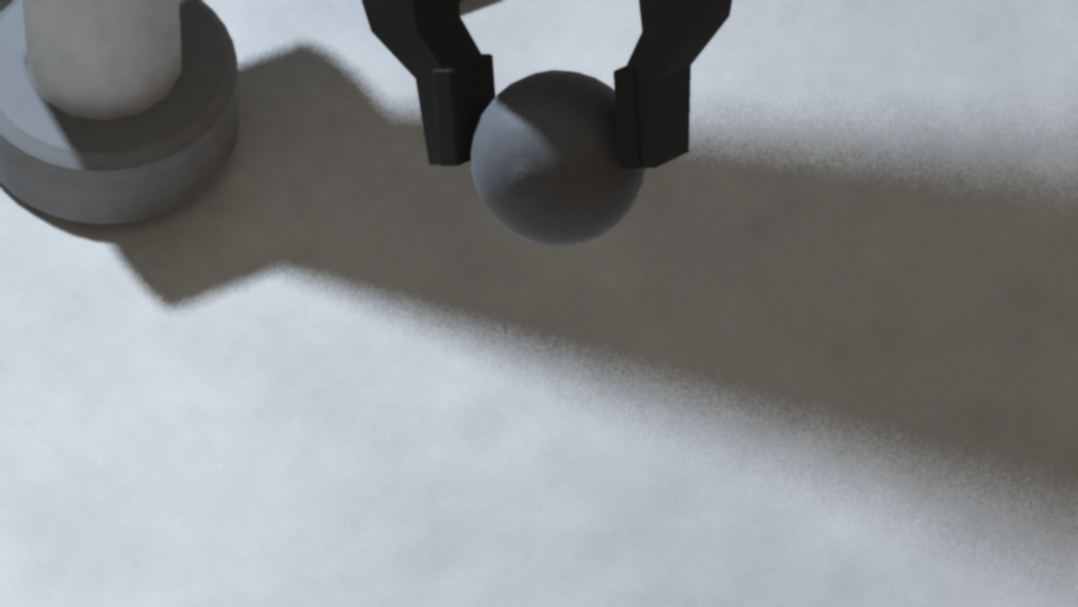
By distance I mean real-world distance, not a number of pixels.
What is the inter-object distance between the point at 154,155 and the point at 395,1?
1.211ft

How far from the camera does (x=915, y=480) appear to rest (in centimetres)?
146.8

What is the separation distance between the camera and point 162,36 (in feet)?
4.870

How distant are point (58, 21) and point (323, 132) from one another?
0.380 ft

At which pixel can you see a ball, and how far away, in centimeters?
[553,159], 112.2 centimeters

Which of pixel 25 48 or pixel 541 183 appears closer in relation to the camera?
pixel 541 183

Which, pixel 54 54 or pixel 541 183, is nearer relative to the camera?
pixel 541 183

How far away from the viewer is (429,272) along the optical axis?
1512mm

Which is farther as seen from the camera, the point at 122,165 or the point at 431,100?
the point at 122,165

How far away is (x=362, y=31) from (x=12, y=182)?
0.442 ft

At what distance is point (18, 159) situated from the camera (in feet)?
4.932

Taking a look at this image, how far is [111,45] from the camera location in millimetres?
1474

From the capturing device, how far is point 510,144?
3.692 feet

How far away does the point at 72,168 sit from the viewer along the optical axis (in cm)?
149.4

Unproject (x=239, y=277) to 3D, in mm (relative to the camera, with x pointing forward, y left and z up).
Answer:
(1508, 96, 8)

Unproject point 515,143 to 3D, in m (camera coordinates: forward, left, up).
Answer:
(1.125, 0.006, 0.038)

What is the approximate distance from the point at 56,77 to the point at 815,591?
0.954ft

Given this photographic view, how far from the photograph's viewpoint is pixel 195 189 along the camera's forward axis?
1520 millimetres
